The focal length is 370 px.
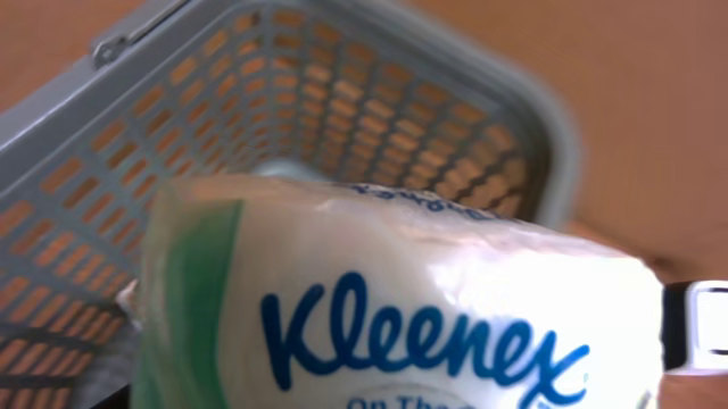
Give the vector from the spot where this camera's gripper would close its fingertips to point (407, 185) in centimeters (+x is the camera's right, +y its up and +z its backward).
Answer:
(4.9, 5.6, -32.5)

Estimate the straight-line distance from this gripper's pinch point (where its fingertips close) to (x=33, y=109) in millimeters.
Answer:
223

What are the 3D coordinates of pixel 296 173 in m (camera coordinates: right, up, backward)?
(-0.091, 0.042, -0.487)

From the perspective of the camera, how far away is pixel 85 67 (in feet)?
0.706

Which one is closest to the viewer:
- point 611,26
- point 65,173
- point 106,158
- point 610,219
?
point 65,173

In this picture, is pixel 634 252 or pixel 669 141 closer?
pixel 669 141

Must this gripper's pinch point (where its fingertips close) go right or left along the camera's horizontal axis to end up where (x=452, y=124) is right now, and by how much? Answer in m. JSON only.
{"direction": "right", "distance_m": 0.078}

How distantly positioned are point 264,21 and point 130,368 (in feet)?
1.156

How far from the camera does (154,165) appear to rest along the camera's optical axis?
0.972ft

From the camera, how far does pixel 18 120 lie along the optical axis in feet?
0.635

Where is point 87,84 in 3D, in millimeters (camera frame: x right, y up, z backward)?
(-161, 70, -212)

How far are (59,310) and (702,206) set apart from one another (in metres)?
0.705

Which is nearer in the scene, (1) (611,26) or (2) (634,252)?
(1) (611,26)

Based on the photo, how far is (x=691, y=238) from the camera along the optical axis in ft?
1.716

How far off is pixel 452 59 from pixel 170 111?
22.1cm

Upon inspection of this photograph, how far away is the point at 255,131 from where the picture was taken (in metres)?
0.410

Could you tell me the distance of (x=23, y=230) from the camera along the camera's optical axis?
21.7 centimetres

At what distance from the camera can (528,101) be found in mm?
276

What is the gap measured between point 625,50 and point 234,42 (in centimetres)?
39.1

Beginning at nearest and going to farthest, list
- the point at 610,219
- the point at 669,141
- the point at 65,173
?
1. the point at 65,173
2. the point at 669,141
3. the point at 610,219

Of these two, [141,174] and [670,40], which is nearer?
[141,174]

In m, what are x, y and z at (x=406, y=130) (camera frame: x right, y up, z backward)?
(0.040, 0.073, -0.357)

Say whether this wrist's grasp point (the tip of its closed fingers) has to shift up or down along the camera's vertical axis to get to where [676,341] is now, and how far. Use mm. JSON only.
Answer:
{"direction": "down", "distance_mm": 146}

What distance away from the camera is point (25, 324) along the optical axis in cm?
25.5

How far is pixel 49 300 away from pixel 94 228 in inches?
2.31

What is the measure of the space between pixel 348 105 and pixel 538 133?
0.588ft

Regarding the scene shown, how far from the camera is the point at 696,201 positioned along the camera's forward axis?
477 millimetres
